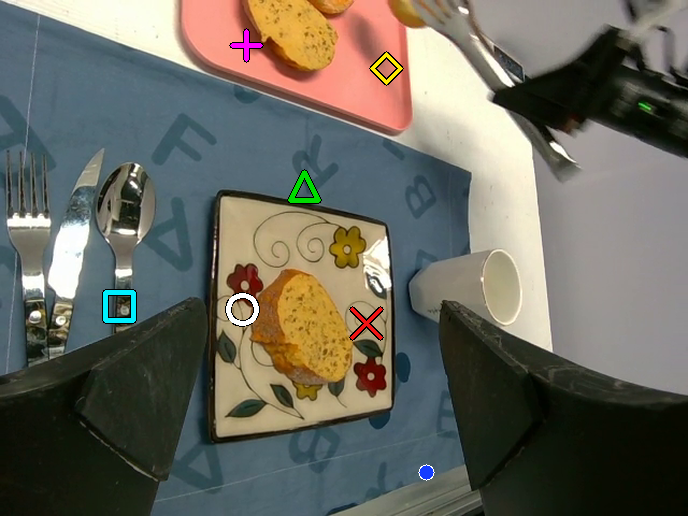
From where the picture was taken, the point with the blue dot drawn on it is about 50.3 cm away.
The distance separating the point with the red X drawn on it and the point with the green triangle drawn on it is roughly 16.0 cm.
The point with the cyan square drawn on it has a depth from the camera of 31.2 cm.
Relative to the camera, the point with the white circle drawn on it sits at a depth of 36.9 cm.
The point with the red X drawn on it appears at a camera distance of 45.9 cm.
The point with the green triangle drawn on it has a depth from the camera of 44.2 cm.
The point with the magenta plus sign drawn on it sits 41.9 cm from the camera.
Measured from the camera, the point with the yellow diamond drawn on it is 55.6 cm away.
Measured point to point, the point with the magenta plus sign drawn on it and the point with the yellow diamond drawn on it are 21.1 cm apart.
